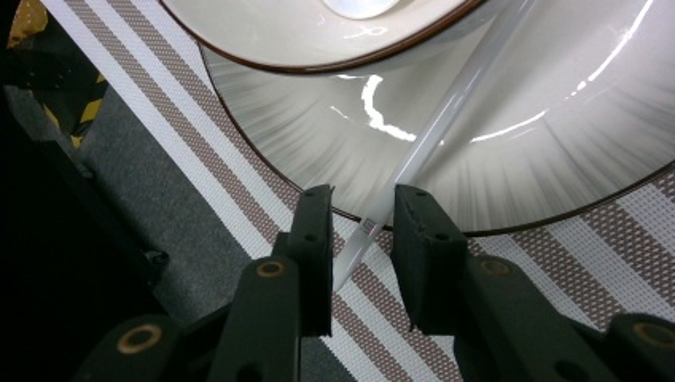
Q: I'm trying to figure out if the white chopstick near x=444, y=120 or pixel x=42, y=131 is closer to the camera. Which?
A: white chopstick near x=444, y=120
Q: Estimate the camera's range to pixel x=476, y=54. I need it in millimetres. Digits only.
A: 120
Q: What is the depth value of pixel x=424, y=136 (millimetres)? Digits only.
A: 130
Q: Compute the depth of the bowl near x=319, y=31 in camera coordinates. I need it in millimetres. Digits only.
A: 118
